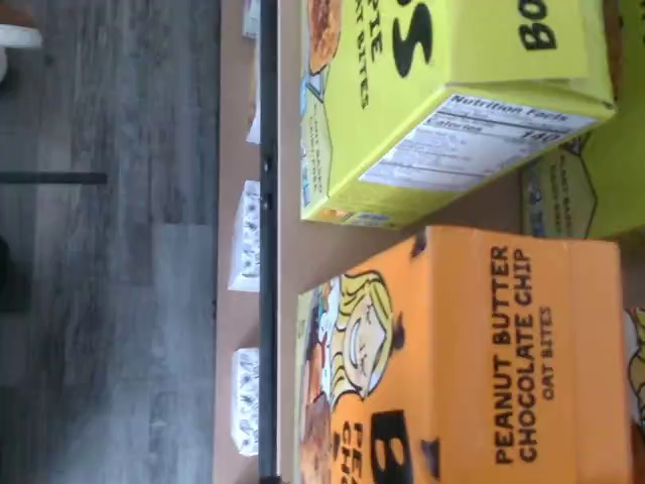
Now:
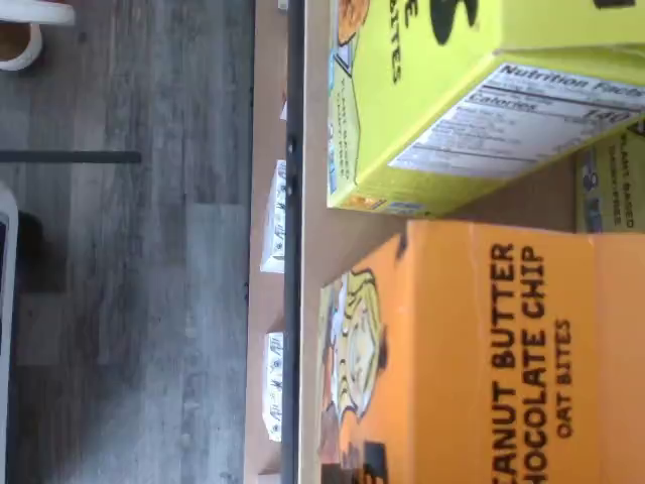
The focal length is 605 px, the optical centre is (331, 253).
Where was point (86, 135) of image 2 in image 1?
[51, 157]
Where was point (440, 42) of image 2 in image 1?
[402, 75]
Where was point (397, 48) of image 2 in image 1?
[365, 79]
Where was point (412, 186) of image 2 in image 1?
[379, 198]
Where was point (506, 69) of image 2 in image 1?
[455, 98]
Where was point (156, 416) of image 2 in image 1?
[123, 437]
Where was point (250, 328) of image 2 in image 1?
[218, 346]
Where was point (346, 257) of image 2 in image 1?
[321, 266]
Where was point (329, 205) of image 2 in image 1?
[302, 217]
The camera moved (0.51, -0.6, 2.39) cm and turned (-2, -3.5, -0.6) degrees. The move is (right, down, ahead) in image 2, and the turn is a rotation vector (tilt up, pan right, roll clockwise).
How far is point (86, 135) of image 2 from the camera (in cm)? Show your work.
Same point in image 1: (51, 157)
Lens distortion: small
Corrected for the turn = (51, 157) rotated by (2, 3.5, 0.6) degrees = (94, 135)
Disparity in x = 94 − 86 = 8 px, too small to triangulate
Depth ≈ 95.9 cm
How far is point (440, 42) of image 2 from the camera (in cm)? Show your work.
Same point in image 1: (402, 75)
Lens distortion: small
Corrected for the turn = (402, 75) rotated by (2, 3.5, 0.6) degrees = (443, 51)
Disparity in y = 51 − 42 = 9 px, too small to triangulate
Depth ≈ 14.1 cm
